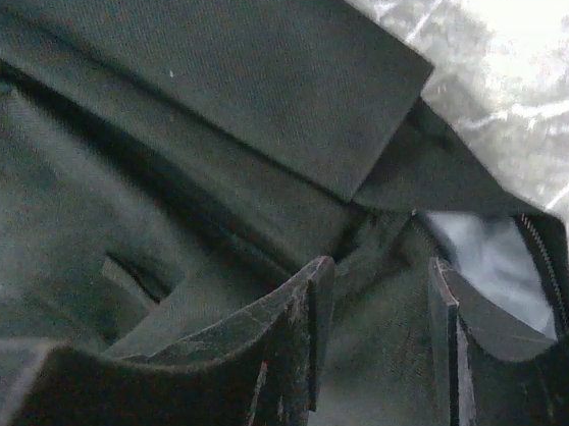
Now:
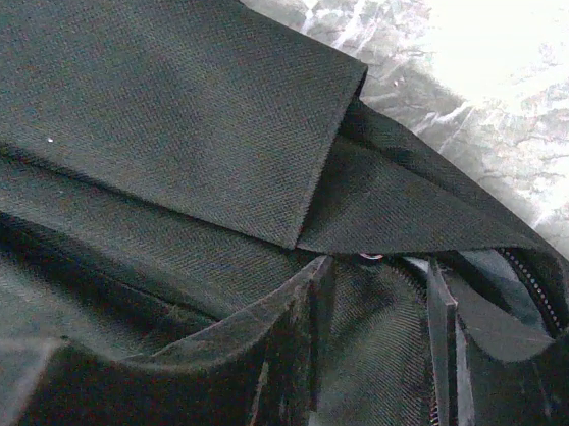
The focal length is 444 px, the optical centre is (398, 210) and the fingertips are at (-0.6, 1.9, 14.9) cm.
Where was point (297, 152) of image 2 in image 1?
[371, 124]
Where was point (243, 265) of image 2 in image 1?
[304, 208]
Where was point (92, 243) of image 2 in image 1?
[184, 166]
